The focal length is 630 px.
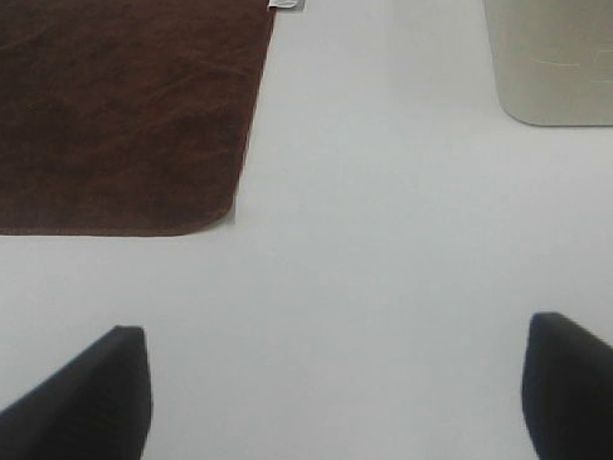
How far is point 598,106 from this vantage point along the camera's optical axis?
0.432m

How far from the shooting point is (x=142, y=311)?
15.80 inches

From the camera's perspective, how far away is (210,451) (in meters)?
0.350

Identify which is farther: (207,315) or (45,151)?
(45,151)

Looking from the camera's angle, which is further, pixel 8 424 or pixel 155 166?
pixel 155 166

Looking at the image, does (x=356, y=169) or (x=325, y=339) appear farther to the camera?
(x=356, y=169)

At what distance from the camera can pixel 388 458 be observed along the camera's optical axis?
340mm

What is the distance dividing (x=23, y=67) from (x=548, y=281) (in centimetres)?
44.4

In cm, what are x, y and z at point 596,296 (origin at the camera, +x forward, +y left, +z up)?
(38.3, -17.7, -4.1)

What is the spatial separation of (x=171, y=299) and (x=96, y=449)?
0.312m

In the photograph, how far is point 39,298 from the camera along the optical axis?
1.350ft

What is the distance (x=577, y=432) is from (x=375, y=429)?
262mm

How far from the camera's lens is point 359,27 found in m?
0.549

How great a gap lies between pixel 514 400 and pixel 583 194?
0.159m

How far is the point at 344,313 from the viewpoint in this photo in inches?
15.41

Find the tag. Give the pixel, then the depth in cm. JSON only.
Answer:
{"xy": [287, 3], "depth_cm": 56.5}

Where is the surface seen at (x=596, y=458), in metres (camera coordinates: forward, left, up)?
(0.094, -0.043, -0.034)

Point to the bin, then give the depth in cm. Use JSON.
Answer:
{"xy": [606, 23], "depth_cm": 37.2}

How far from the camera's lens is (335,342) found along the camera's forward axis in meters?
0.380
